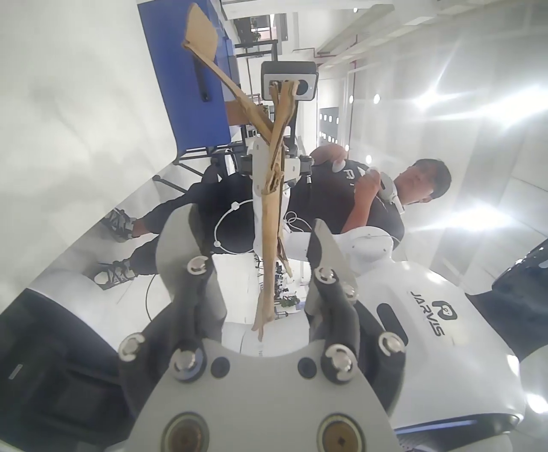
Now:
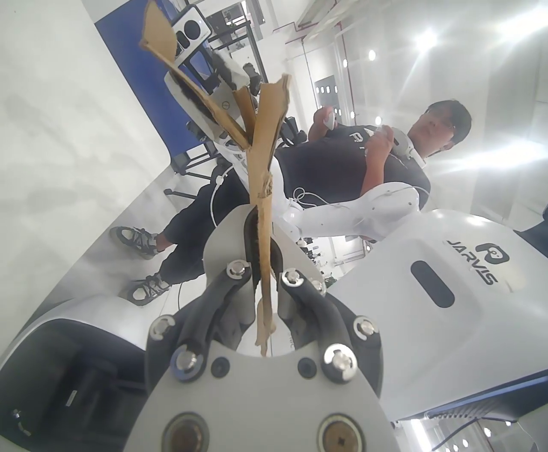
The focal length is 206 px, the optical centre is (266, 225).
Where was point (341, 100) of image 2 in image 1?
[340, 131]
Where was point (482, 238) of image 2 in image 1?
[438, 295]
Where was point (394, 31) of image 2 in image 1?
[401, 82]
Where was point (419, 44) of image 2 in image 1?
[421, 100]
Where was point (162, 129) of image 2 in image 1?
[176, 126]
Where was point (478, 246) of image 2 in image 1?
[434, 301]
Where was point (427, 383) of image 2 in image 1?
hidden
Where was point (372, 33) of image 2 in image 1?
[381, 79]
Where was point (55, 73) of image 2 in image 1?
[95, 54]
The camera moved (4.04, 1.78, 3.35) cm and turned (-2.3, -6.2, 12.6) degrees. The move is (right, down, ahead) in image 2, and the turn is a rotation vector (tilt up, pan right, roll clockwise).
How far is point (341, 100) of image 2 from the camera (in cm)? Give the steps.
Match in image 1: (340, 131)
Lens distortion: small
With the camera's turn undone = (340, 131) rotated by (2.3, 6.2, -12.6) degrees = (343, 99)
Parallax in x = 343 − 341 = 2 px, too small to triangulate
Depth by eye ≈ 647.1 cm
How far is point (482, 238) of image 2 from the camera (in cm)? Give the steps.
Match in image 1: (438, 295)
Lens distortion: too large to triangulate
Depth by eye ≈ 24.7 cm
